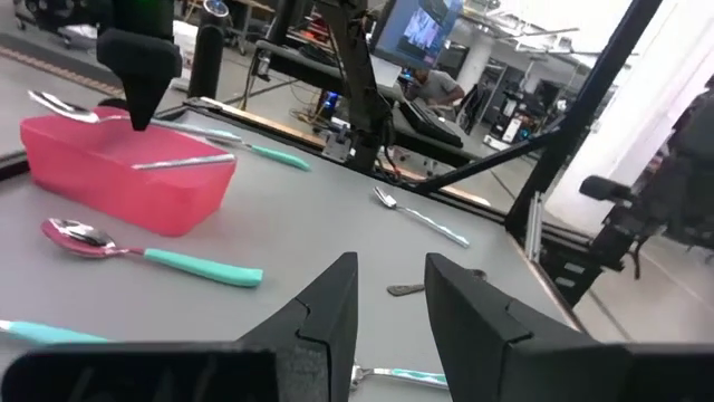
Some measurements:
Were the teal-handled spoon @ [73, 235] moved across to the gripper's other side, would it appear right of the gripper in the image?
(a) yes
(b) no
(a)
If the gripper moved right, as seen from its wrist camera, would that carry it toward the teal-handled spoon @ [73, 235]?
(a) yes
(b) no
(b)
